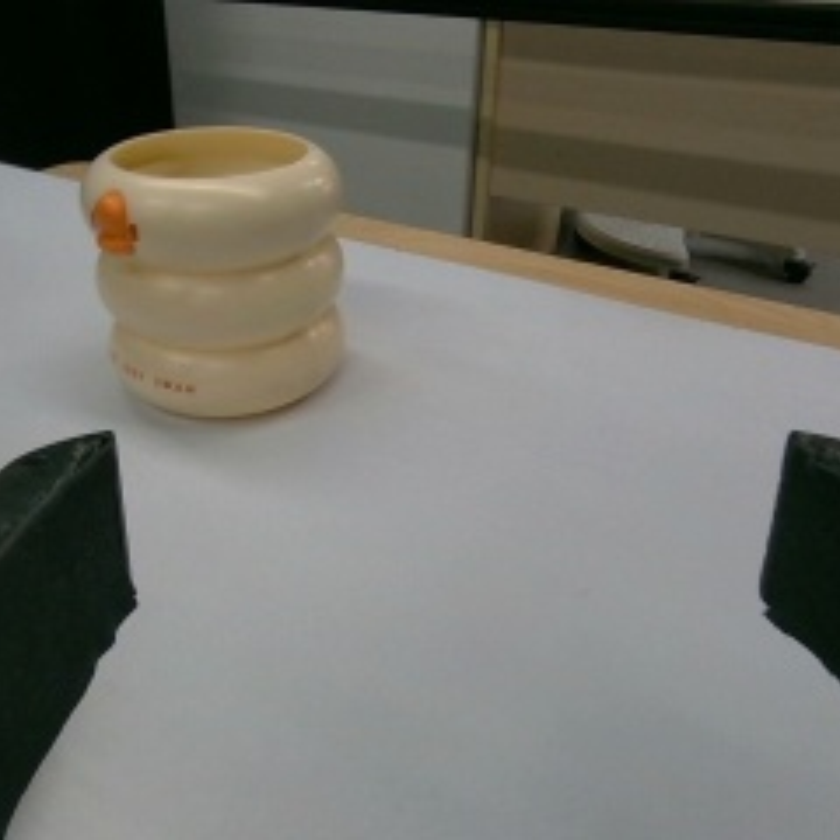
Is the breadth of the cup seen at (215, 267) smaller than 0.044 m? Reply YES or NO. NO
